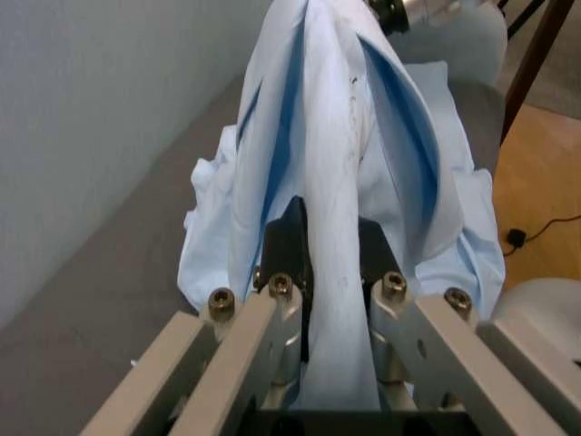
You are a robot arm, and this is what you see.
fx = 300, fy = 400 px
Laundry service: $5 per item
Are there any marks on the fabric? Yes, it has some small dark smudges near the top of the middle fold.
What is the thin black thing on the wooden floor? A cable
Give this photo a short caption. Robot gripper holding light blue cloth
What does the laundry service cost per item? $5
From where the camera sits, does the shirt near (318, 118) lie nearer than the spot at pixel (521, 177)? True or false? True
distance camera the spot at pixel (115, 111)
Measure in inches. About 21.0 inches.
